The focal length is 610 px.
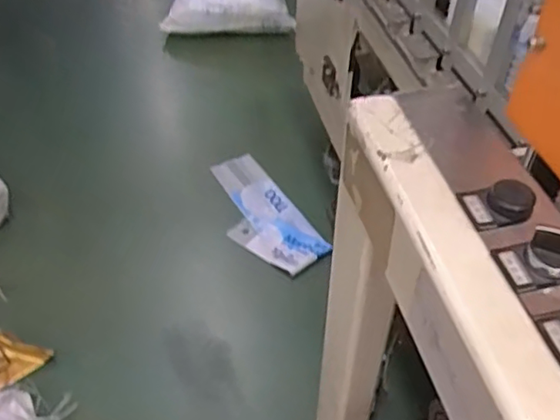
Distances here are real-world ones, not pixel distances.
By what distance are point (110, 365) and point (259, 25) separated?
55.68 inches

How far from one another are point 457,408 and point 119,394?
1.003 meters

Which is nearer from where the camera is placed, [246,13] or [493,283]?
[493,283]

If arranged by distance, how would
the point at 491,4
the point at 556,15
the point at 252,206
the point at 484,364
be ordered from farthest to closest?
1. the point at 252,206
2. the point at 491,4
3. the point at 556,15
4. the point at 484,364

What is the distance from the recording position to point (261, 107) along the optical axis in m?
1.909

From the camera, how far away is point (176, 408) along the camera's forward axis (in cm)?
124.2

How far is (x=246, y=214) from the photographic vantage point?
1.594 m

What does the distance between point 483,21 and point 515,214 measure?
553 millimetres

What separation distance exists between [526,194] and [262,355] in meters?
0.996

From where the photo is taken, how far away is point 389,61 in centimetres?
104.7

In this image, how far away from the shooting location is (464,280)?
1.164 ft

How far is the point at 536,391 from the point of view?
0.999 ft

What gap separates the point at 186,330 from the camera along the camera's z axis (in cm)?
137.7

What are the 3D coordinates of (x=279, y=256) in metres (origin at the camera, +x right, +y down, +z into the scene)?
(-0.002, 0.115, 1.512)

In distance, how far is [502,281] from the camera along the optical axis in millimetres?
352

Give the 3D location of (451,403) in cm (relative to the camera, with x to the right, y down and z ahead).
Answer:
(10.2, 11.5, 36.4)

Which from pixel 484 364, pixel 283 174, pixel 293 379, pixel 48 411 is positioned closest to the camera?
pixel 484 364

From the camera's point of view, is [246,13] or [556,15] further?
[246,13]

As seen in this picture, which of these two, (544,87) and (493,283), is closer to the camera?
(493,283)

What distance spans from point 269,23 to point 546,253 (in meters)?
2.032

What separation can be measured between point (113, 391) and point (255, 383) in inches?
11.47

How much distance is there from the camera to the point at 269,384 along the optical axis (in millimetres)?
1277

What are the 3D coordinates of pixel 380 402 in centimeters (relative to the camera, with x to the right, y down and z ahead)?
(19.9, 38.3, 121.2)
